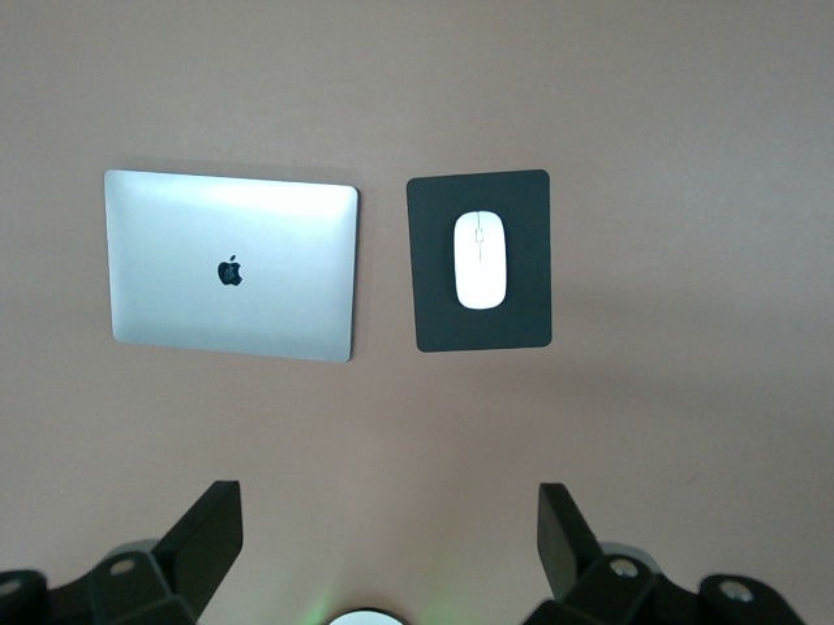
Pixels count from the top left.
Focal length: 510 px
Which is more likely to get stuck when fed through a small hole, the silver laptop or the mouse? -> the silver laptop
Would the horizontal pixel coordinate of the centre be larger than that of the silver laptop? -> yes
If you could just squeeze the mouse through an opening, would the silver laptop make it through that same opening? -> no
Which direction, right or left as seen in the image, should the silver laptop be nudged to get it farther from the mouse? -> left
